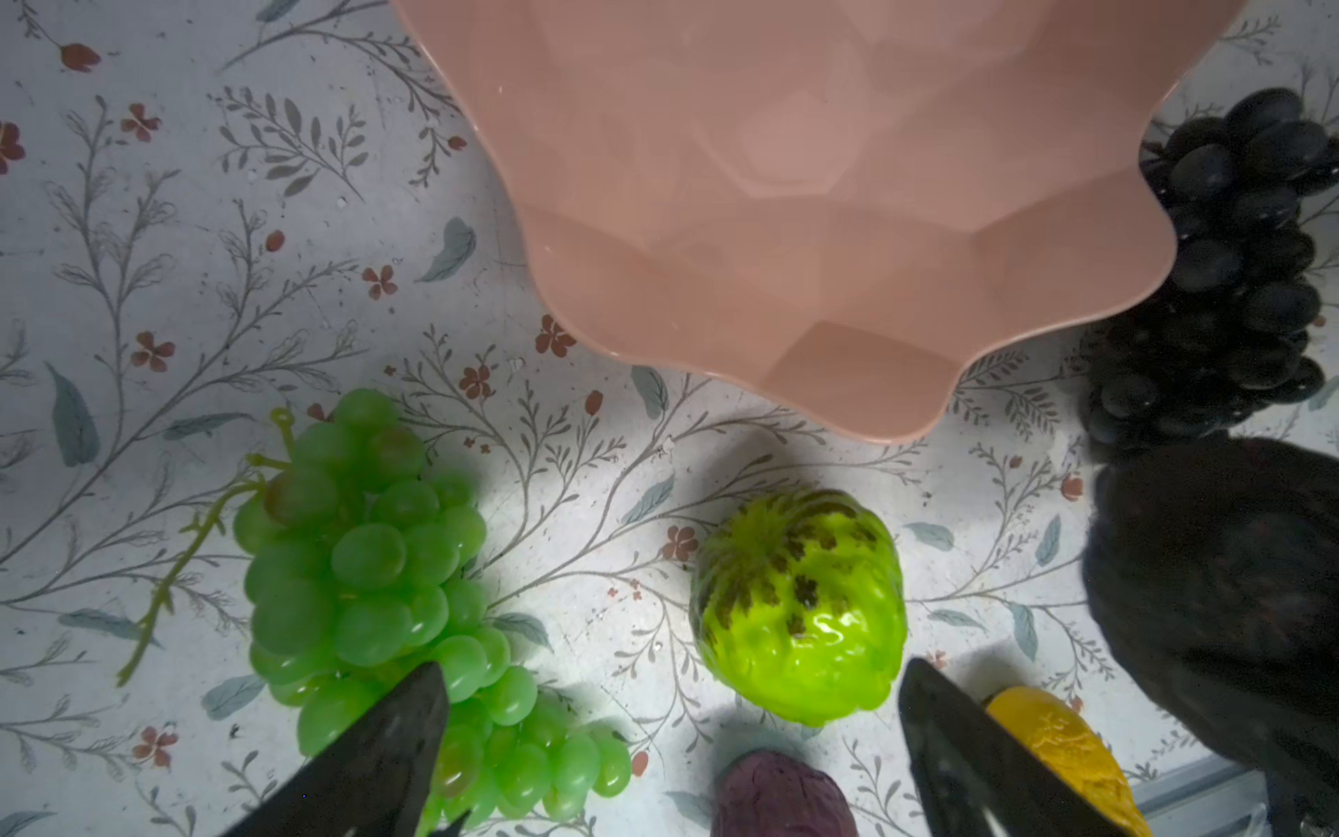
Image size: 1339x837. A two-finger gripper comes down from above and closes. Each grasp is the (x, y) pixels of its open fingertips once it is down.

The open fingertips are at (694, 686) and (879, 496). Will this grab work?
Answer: Yes

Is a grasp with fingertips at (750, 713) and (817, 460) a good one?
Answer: Yes

